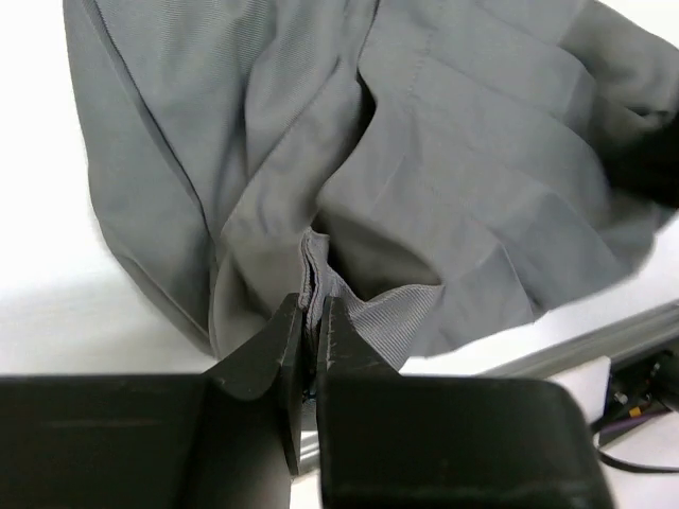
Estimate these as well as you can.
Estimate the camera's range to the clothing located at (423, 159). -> about 243 millimetres
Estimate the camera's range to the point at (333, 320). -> about 114 millimetres
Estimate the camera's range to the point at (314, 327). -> about 121 millimetres
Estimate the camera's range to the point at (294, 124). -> about 219 millimetres
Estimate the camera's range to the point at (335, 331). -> about 106 millimetres
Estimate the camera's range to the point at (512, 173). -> about 262 millimetres
